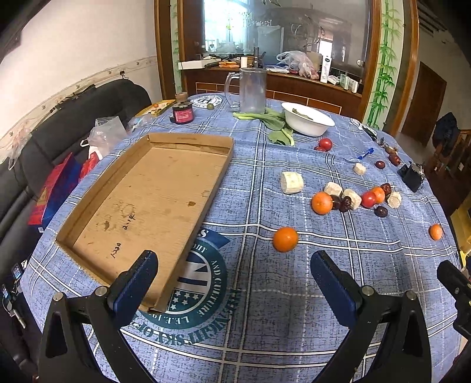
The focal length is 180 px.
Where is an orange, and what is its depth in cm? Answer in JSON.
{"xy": [285, 238], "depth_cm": 19.9}
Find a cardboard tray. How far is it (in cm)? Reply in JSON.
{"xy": [151, 201], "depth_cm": 26.2}
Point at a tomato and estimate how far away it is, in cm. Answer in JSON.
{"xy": [368, 198], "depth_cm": 25.0}
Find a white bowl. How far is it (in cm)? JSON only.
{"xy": [314, 127], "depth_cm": 38.6}
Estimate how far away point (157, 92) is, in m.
1.354
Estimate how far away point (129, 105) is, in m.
1.000
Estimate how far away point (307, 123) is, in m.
0.385
